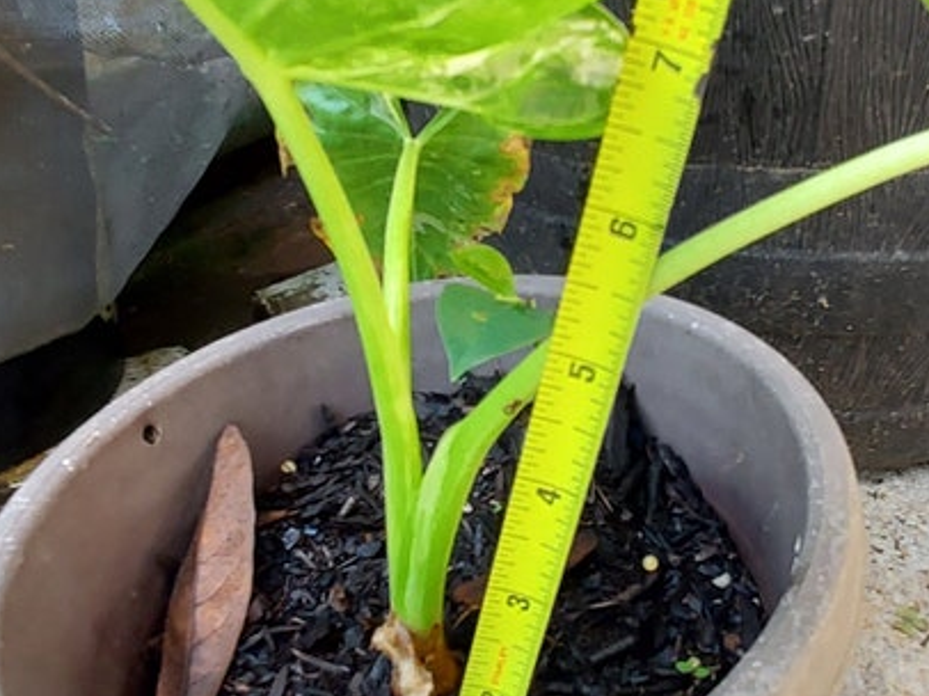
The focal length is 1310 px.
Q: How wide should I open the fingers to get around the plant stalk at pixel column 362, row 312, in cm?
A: 1.2cm
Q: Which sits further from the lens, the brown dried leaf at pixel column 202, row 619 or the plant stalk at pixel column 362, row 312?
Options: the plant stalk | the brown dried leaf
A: the brown dried leaf
